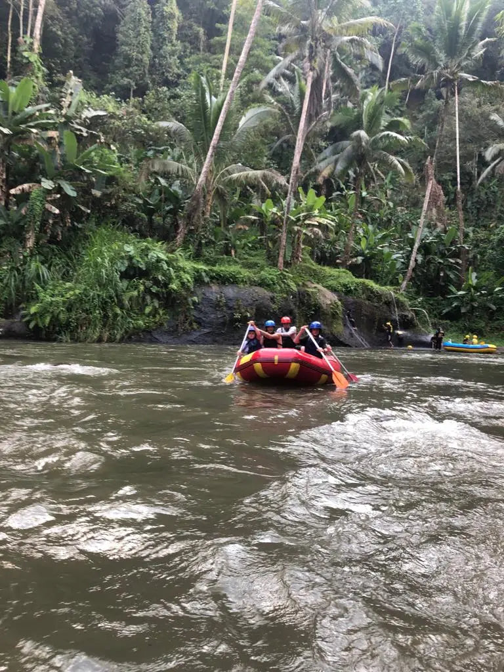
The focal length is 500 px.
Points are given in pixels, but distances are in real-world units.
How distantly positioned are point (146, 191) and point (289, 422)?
1437 cm

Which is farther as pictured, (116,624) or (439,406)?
(439,406)

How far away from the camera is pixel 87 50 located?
29.8m

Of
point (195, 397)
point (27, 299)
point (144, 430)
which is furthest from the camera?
point (27, 299)

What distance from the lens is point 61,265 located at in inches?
569

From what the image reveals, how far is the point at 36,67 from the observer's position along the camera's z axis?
57.9 ft

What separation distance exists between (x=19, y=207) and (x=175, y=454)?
1272 centimetres

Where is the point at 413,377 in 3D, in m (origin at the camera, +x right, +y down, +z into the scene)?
(3.13, 0.81, 9.64)

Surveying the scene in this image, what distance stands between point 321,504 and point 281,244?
49.3 feet

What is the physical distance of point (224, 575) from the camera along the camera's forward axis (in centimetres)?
235

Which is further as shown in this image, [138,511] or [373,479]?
[373,479]

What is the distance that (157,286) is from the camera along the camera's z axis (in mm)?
14930

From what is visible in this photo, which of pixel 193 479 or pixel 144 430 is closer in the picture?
pixel 193 479

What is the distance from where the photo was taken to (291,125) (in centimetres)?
2450

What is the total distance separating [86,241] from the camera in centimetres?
1559

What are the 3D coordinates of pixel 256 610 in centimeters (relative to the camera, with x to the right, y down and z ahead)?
(2, 116, 210)

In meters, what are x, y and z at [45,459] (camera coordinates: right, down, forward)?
(-1.54, 0.92, 3.72)

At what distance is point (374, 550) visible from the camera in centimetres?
265

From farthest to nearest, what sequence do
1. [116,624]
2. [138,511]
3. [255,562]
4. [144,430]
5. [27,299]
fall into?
1. [27,299]
2. [144,430]
3. [138,511]
4. [255,562]
5. [116,624]

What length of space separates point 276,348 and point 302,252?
12140mm

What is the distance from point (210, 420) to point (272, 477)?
1710 mm

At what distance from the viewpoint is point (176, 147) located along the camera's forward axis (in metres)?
19.6

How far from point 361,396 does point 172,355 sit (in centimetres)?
529
